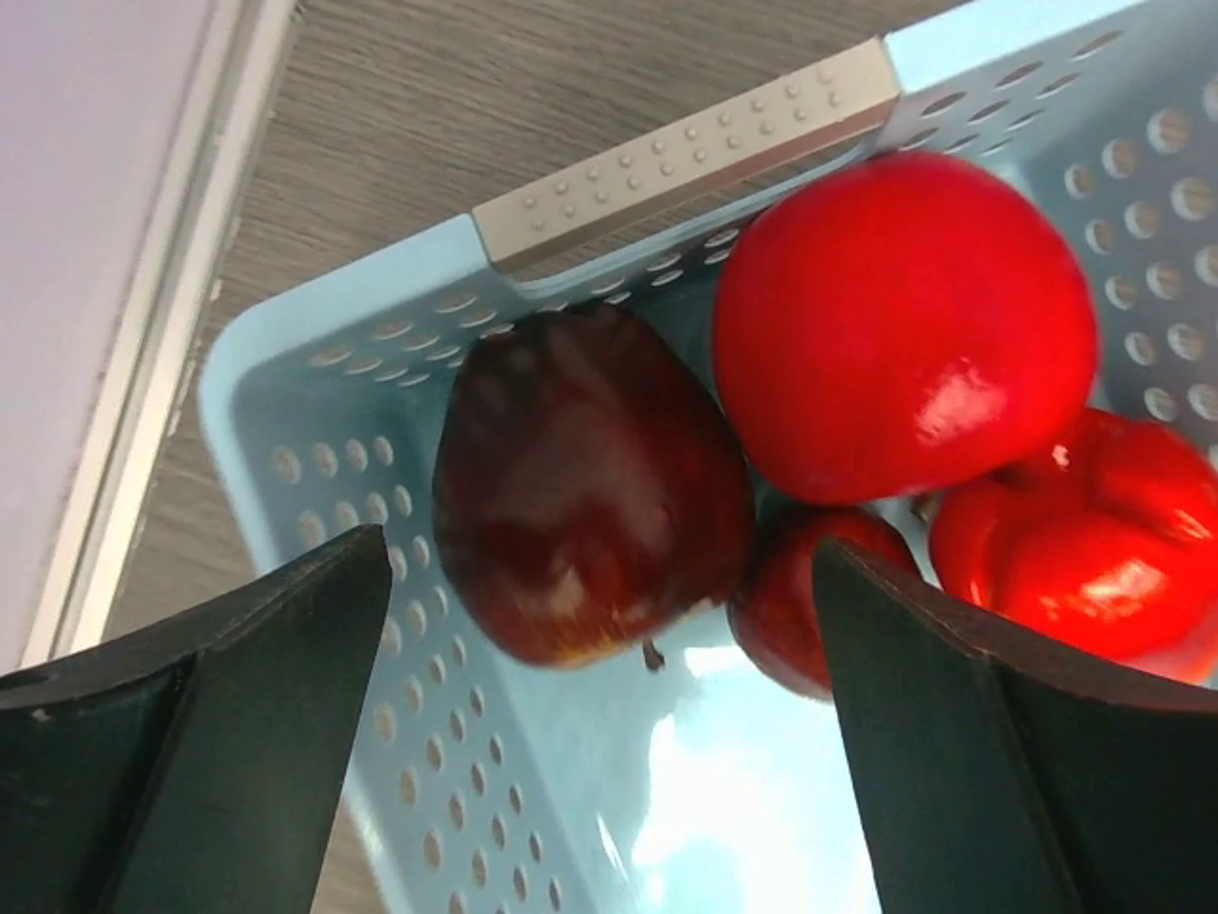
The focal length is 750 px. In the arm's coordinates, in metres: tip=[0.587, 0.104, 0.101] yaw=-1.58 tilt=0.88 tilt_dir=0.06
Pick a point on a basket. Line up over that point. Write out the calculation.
Basket: at (514, 789)
Spot straight below the gripper: (599, 544)
Error right in the picture: about -0.030 m
Error up in the picture: about -0.078 m
Picture right, in the arm's axes = (cos(yaw), sin(yaw)) = (cos(-1.58), sin(-1.58)) = (-0.009, -1.000)
Picture up, in the arm's axes = (-sin(yaw), cos(yaw)) = (1.000, -0.009)
Move = error right * picture right + error up * picture up = -0.030 * (-0.009, -1.000) + (-0.078) * (1.000, -0.009) = (-0.078, 0.031) m
New position = tip + move = (0.587, 0.104) + (-0.078, 0.031) = (0.509, 0.135) m
Length of the move = sqrt((-0.078)^2 + 0.031^2) = 0.084 m
Already lined up (within 0.02 m)? 0.084 >= 0.02, so no
